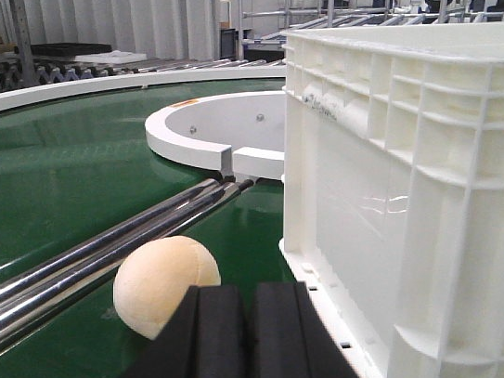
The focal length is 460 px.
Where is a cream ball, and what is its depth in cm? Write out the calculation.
Pixel: (167, 283)
Edges: (118, 316), (203, 246)
Size in the image = √((203 − 118)² + (316 − 246)²) = 110 px
Real size ≈ 8.2 cm
Distance = focal length × real size ÷ size in the image = 460 × 8.2 ÷ 110 = 34.3 cm
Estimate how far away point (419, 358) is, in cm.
23.7
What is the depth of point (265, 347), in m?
0.087
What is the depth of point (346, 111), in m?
0.303
